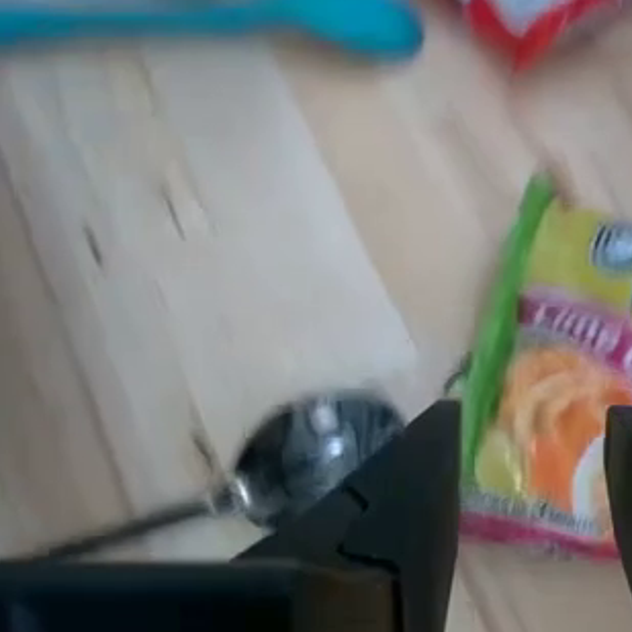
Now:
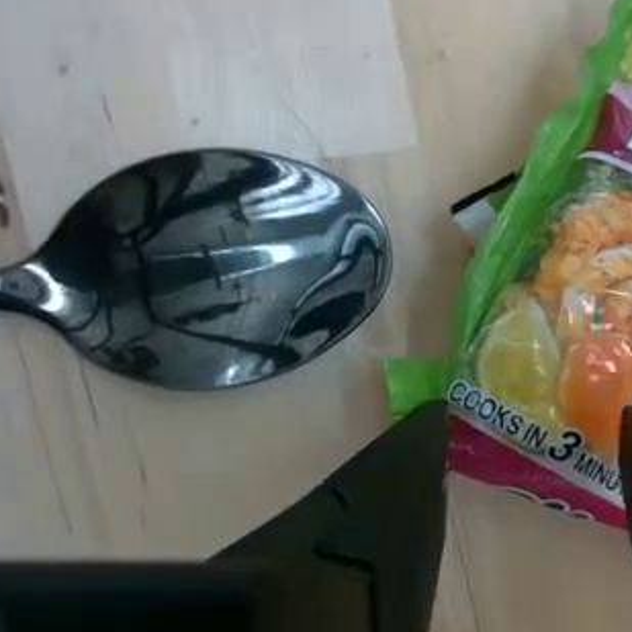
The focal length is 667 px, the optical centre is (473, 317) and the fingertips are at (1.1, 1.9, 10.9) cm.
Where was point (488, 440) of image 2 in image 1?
[490, 518]
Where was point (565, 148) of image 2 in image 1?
[501, 331]
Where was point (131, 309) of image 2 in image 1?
[277, 493]
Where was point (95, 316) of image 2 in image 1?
[260, 501]
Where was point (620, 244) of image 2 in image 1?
[541, 379]
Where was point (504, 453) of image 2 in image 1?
[501, 523]
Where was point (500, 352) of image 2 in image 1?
[487, 464]
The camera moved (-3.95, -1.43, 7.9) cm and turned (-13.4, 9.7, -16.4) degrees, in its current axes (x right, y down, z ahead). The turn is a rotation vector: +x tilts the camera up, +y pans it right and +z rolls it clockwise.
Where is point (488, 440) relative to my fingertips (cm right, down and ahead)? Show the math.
Same point in image 1: (490, 518)
Lens distortion: small
With the camera's turn undone = (490, 518) rotated by (13.4, -9.7, 16.4) degrees = (345, 341)
Disparity in x = 345 − 488 = -143 px
Pixels from centre = 345 − 473 = -128 px
Depth = (focal length × move right − pixels from centre × move ahead) / disparity = (667 × (-3.95) − (-128) × 7.9) / (-143) = (-2634.65 − (-1011.2)) / (-143) = -1623.45 / (-143) = 11.4 cm
Right of the camera = (x − centre x) × depth / focal length = (488 − 473) × 11.4 / 667 = 0.3 cm
Down from the camera = (y − centre y) × depth / focal length = (440 − 317) × 11.4 / 667 = 2.1 cm
From the fingertips = (right, down, depth) − fingertips = (0.3, 2.1, 11.4) − (1.1, 1.9, 10.9) = (-0.8, 0.2, 0.5) cm
If I closed now, would that point be between the fingertips? yes
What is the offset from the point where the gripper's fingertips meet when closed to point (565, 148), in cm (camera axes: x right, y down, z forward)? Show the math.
Same point in image 1: (501, 331)
Lens distortion: small
With the camera's turn undone = (501, 331) rotated by (13.4, -9.7, 16.4) degrees = (406, 165)
Disparity in x = 406 − 565 = -159 px
Pixels from centre = 406 − 473 = -67 px
Depth = (focal length × move right − pixels from centre × move ahead) / disparity = (667 × (-3.95) − (-67) × 7.9) / (-159) = (-2634.65 − (-529.3)) / (-159) = -2105.35 / (-159) = 13.2 cm
Right of the camera = (x − centre x) × depth / focal length = (565 − 473) × 13.2 / 667 = 1.8 cm
Down from the camera = (y − centre y) × depth / focal length = (148 − 317) × 13.2 / 667 = -3.3 cm
From the fingertips = (right, down, depth) − fingertips = (1.8, -3.3, 13.2) − (1.1, 1.9, 10.9) = (0.7, -5.2, 2.3) cm
If I closed now, would that point be between the fingertips? no
